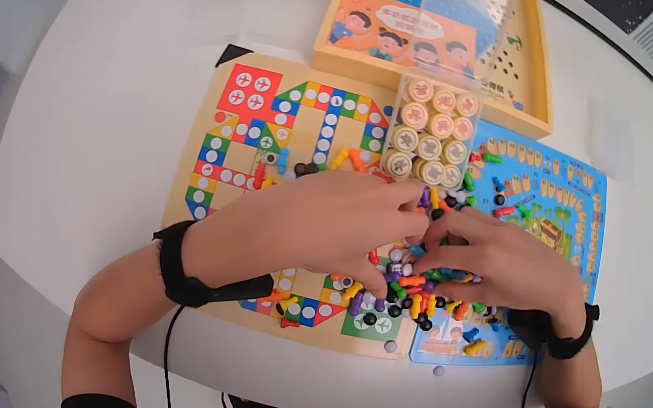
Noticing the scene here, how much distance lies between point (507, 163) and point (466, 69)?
0.13m

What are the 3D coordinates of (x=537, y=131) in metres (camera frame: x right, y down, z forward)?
(0.257, -0.081, 0.307)

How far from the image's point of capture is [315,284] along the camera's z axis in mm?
302

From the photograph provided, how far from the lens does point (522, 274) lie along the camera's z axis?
211mm

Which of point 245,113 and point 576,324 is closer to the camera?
point 576,324

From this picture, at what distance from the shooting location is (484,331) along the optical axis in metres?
0.31

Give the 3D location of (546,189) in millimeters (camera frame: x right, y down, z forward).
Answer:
(277, -11, 324)

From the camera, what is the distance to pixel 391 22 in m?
0.33

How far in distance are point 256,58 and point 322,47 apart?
0.266 feet

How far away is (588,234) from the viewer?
32.4cm

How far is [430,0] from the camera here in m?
0.34

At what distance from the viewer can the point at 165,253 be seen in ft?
0.65

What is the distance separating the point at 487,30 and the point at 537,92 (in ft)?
0.37

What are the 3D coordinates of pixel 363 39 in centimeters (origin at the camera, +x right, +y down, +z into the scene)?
(4.2, -19.1, 32.5)

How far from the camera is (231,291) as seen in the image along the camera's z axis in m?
0.22

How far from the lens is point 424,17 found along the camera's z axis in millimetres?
333

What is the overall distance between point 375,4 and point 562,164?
0.33m

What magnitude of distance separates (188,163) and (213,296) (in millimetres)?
154

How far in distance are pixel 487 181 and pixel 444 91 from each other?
11.7 centimetres

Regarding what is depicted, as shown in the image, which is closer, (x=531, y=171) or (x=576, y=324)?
(x=576, y=324)
